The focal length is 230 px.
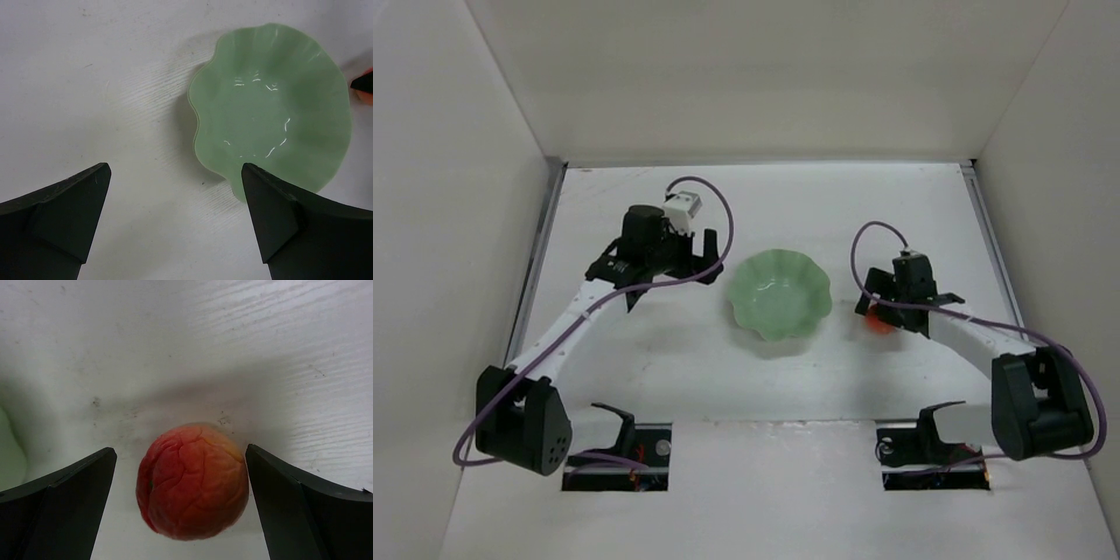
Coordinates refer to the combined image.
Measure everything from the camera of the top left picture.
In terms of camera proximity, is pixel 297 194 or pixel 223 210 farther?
pixel 223 210

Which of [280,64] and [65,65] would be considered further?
[280,64]

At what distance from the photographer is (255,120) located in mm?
333

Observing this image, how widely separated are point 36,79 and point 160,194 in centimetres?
20.6

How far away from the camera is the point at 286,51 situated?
298 millimetres

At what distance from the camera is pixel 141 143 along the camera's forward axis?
29.6cm

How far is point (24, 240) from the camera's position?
0.072 meters

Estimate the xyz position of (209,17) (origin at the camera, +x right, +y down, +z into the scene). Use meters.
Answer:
(0.040, -0.180, 0.324)

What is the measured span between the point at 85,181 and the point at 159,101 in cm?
20.3

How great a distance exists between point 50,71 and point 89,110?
0.213 feet

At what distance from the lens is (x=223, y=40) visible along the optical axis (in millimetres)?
261

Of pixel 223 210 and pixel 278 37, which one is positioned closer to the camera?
pixel 278 37

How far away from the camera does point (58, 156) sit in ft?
0.892

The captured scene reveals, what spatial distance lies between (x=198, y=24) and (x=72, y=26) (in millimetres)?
166

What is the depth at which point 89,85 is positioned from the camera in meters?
0.282

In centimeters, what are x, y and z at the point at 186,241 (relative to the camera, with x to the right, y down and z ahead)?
(0.6, 13.4, 30.8)

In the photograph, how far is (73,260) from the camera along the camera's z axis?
0.103 meters

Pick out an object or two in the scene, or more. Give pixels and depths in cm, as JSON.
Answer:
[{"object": "scalloped bowl", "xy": [273, 111], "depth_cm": 33.9}]
